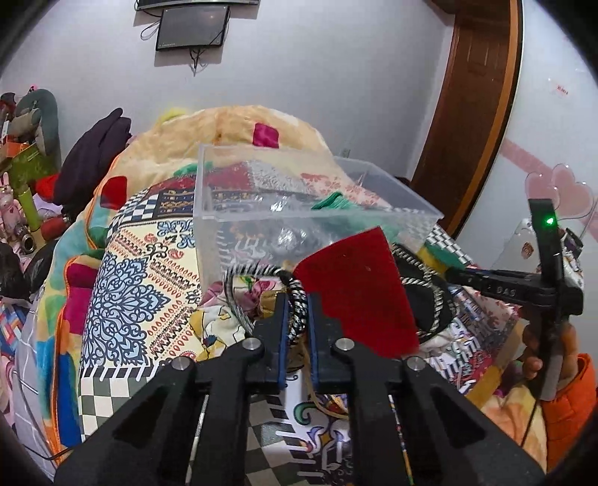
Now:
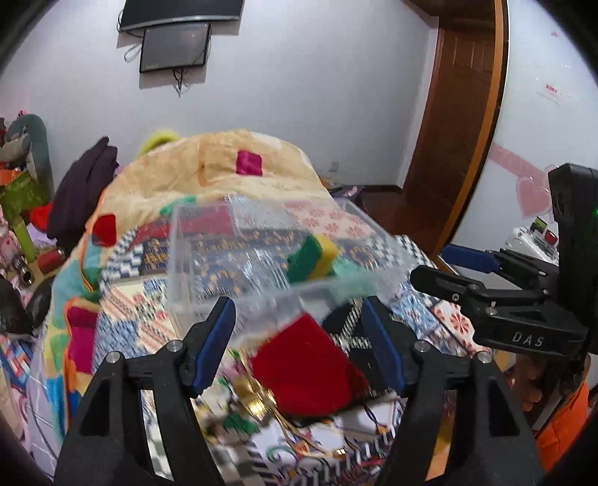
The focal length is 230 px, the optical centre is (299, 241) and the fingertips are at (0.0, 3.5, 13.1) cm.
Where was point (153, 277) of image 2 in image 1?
[169, 219]
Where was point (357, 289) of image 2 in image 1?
[387, 232]
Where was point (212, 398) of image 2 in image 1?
[228, 334]
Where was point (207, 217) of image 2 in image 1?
[226, 174]
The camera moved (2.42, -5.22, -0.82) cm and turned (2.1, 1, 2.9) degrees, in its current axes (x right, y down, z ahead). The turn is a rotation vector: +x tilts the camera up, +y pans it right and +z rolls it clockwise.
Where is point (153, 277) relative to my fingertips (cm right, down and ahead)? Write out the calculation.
In image 1: (169, 219)
Lens distortion: too large to triangulate
Estimated depth ≈ 23.7 cm
Right of the camera ≈ -17.8 cm
Down from the camera ≈ 4.4 cm
From the fingertips = (right, down, depth) - fingertips = (-17.8, 4.4, 23.7) - (0.0, 3.5, 13.1) = (-17.8, 0.9, 10.6) cm
Between the fingers? no
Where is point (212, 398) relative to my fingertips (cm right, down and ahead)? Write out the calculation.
In image 1: (228, 334)
Lens distortion: too large to triangulate
Estimated depth ≈ 13.4 cm
Right of the camera ≈ -6.5 cm
Down from the camera ≈ 11.8 cm
From the fingertips = (right, down, depth) - fingertips = (-6.5, 11.8, 13.4) - (0.0, 3.5, 13.1) = (-6.5, 8.3, 0.3) cm
Between the fingers? no
